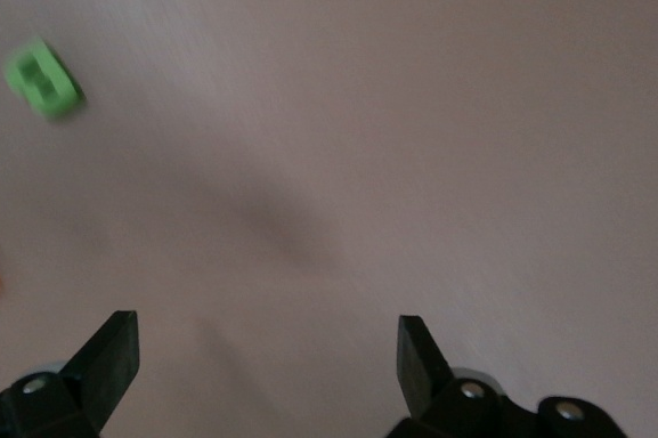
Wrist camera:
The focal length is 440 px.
Which way should the wrist camera pan, right or left, to push the loose green letter out of the image soonest?
1: right 2: left
=> 1
If the hand sits mid-frame, which side of it, left or right, has less room to spare because of the loose green letter?
1: right 2: left
=> 2
